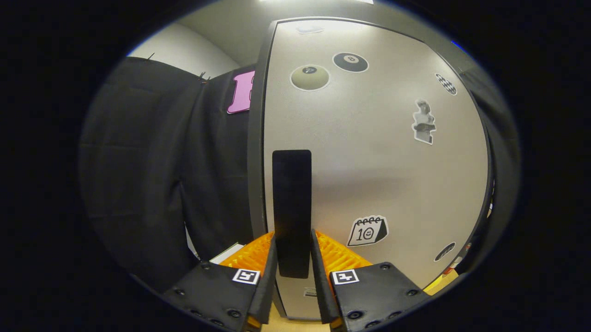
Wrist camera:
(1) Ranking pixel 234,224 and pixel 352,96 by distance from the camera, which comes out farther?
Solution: That would be pixel 234,224.
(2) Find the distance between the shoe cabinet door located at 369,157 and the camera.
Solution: I'd estimate 13.4 cm.
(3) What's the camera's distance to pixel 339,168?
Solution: 14.0 cm.
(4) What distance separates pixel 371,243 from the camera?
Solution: Roughly 13.6 cm from the viewpoint.
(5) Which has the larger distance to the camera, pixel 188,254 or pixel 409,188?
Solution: Pixel 188,254 lies farther out.
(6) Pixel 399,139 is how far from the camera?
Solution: That's 12.8 cm.
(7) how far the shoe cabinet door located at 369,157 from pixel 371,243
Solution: ~10.8 cm
